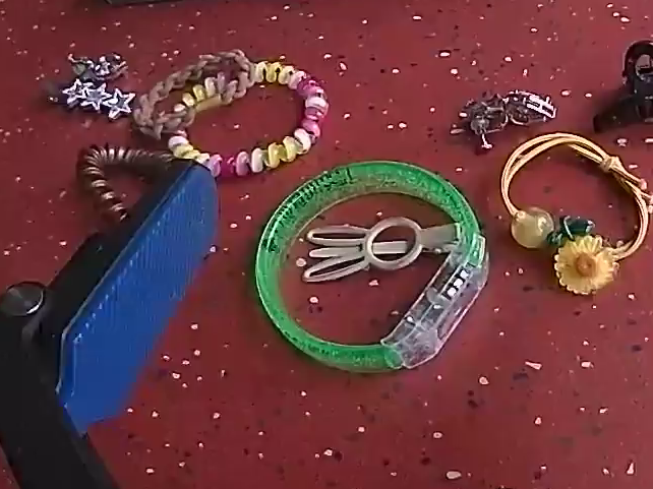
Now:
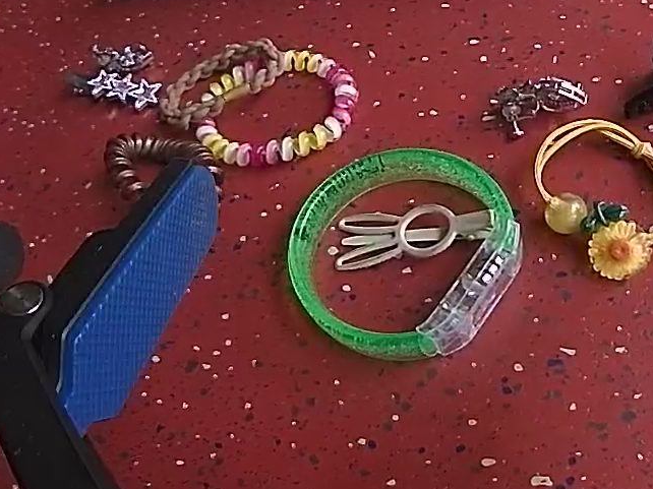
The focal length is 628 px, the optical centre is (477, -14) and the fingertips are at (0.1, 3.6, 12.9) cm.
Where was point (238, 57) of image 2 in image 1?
[210, 68]
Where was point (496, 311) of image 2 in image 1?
[462, 325]
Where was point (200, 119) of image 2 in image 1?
[172, 129]
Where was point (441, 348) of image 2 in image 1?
[407, 360]
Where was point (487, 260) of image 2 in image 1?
[453, 274]
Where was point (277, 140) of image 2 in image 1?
[247, 152]
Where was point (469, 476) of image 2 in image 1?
[434, 488]
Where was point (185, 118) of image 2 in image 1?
[157, 128]
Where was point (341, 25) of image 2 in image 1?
[313, 37]
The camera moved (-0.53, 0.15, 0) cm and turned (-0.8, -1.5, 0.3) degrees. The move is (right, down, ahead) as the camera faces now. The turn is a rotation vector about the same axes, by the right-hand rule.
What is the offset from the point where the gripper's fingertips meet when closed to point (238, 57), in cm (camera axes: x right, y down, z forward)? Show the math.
Match in image 1: (210, 68)
Lens distortion: too large to triangulate
Depth ≈ 27.0 cm
Right of the camera ≈ -10.9 cm
Down from the camera ≈ 3.2 cm
Offset = (right, down, depth) − fingertips = (-10.9, 3.2, 27.0) − (0.1, 3.6, 12.9) = (-11.0, -0.4, 14.1) cm
Between the fingers? no
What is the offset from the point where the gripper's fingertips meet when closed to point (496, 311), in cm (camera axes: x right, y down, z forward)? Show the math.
Match in image 1: (462, 325)
Lens distortion: too large to triangulate
Depth ≈ 17.3 cm
Right of the camera ≈ 0.6 cm
Down from the camera ≈ 9.9 cm
Offset = (right, down, depth) − fingertips = (0.6, 9.9, 17.3) − (0.1, 3.6, 12.9) = (0.5, 6.3, 4.4) cm
Between the fingers? no
